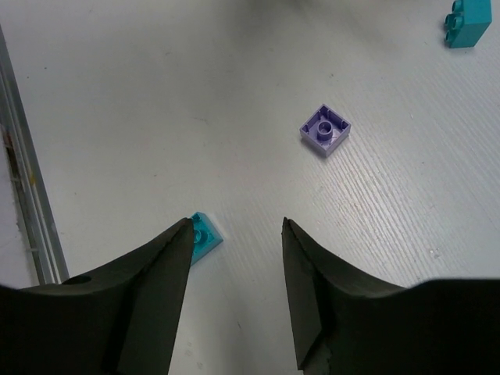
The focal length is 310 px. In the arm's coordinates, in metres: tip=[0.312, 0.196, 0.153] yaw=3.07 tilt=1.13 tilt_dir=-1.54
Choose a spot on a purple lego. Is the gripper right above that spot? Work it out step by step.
Purple lego: at (325, 130)
Where the gripper would land: (277, 243)
Offset right in the image ~ 0.048 m
Offset up in the image ~ 0.102 m
Image right, in the arm's axes = (cos(yaw), sin(yaw)) = (cos(3.07), sin(3.07)) = (-0.997, 0.072)
Image up, in the arm's axes = (-sin(yaw), cos(yaw)) = (-0.072, -0.997)
Move = offset right * image right + offset up * image up = 0.048 * (-0.997, 0.072) + 0.102 * (-0.072, -0.997) = (-0.055, -0.098) m
Target = tip + move = (0.312, 0.196) + (-0.055, -0.098) = (0.257, 0.098) m
Length of the move = sqrt((-0.055)**2 + (-0.098)**2) = 0.112 m
Lined up (within 0.02 m)? 0.112 >= 0.02, so no
